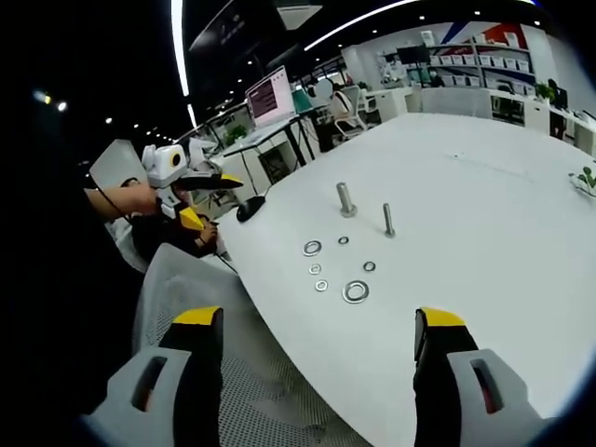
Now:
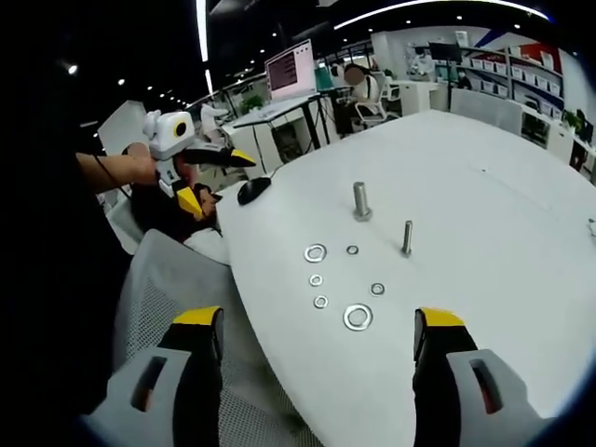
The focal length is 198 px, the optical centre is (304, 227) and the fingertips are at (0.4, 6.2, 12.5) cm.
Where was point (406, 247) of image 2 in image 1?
[389, 228]
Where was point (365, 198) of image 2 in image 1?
[348, 195]
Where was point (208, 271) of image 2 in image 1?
[218, 280]
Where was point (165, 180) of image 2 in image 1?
[167, 203]
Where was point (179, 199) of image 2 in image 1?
[181, 219]
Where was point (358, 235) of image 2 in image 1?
[347, 227]
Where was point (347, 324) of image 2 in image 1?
[347, 299]
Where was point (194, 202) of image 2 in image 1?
[196, 219]
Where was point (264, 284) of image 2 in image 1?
[270, 282]
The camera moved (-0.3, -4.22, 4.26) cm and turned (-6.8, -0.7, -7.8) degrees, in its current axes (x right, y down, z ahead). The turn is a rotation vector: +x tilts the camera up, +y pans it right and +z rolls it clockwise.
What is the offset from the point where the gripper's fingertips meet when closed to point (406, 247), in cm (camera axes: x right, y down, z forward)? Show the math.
In image 1: (389, 228)
Lens distortion: small
Without the rotation = (389, 228) rotated by (6.8, 0.7, 7.8) degrees = (393, 216)
Parallax in y = 216 − 247 = -31 px
Pixels from centre = 216 − 227 = -11 px
Depth = (focal length × move down − pixels from centre × move ahead) / parallax = (198 × (-4.22) − (-11) × 4.26) / (-31) = (-835.56 − (-46.86)) / (-31) = -788.7 / (-31) = 25.4 cm
Right of the camera ≈ 14.5 cm
Down from the camera ≈ 2.9 cm
Offset = (right, down, depth) − fingertips = (14.5, 2.9, 25.4) − (0.4, 6.2, 12.5) = (14.1, -3.3, 12.9) cm
Would the fingertips close on that exact spot? no
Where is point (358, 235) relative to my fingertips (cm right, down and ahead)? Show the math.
In image 1: (347, 227)
Lens distortion: small
Without the rotation = (347, 227) rotated by (6.8, 0.7, 7.8) degrees = (351, 210)
Parallax in y = 210 − 235 = -25 px
Pixels from centre = 210 − 227 = -17 px
Depth = (focal length × move down − pixels from centre × move ahead) / parallax = (198 × (-4.22) − (-17) × 4.26) / (-25) = (-835.56 − (-72.42)) / (-25) = -763.14 / (-25) = 30.5 cm
Right of the camera ≈ 8.7 cm
Down from the camera ≈ 1.3 cm
Offset = (right, down, depth) − fingertips = (8.7, 1.3, 30.5) − (0.4, 6.2, 12.5) = (8.3, -4.9, 18.0) cm
Would the fingertips close on that exact spot? no
